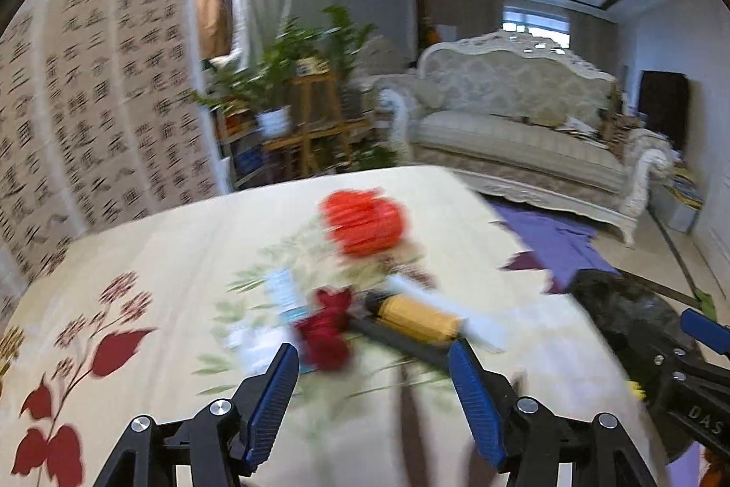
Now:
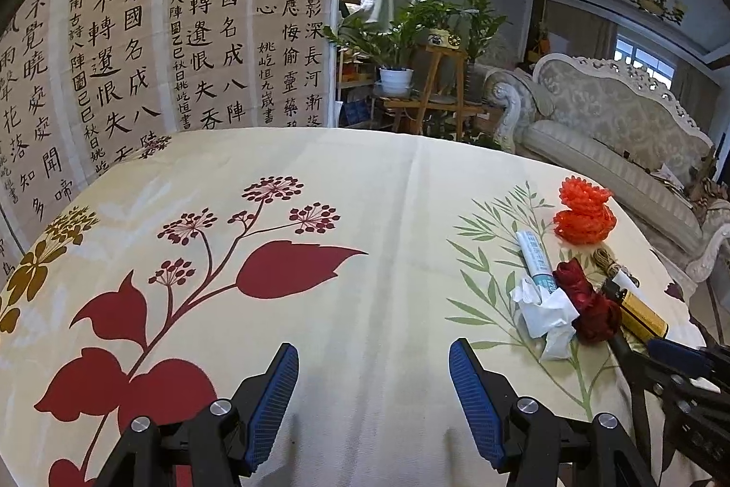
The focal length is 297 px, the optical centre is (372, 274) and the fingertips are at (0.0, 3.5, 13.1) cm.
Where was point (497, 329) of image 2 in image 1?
[233, 374]
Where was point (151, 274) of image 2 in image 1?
[53, 372]
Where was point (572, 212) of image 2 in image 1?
[341, 229]
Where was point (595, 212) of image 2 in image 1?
[361, 220]
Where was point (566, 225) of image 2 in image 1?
[344, 242]
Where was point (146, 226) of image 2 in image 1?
[49, 337]
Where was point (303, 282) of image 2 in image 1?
[119, 361]
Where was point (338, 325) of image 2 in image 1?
[132, 390]
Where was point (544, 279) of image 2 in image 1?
[291, 314]
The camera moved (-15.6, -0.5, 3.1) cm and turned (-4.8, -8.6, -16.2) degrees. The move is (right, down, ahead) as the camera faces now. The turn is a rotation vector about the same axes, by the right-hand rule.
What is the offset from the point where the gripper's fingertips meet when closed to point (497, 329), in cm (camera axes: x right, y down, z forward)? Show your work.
Same point in image 1: (233, 374)
Lens distortion: too large to triangulate
Depth by eye: about 16.3 cm
Right of the camera: about 7.4 cm
Down from the camera: about 3.3 cm
From the fingertips = (right, down, depth) - fingertips = (7.4, 3.3, 16.3) - (0.0, 3.5, 13.1) = (7.4, -0.2, 3.2) cm
Is that point where the fingertips would close? no
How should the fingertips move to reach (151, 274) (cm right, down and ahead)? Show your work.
Same point in image 1: (53, 372)
Lens distortion: too large to triangulate
Depth by eye: about 17.0 cm
Right of the camera: about -16.0 cm
Down from the camera: about 0.0 cm
From the fingertips = (right, down, depth) - fingertips = (-16.0, 0.0, 17.0) - (0.0, 3.5, 13.1) = (-16.0, -3.5, 3.9) cm
Is that point where the fingertips would close? no
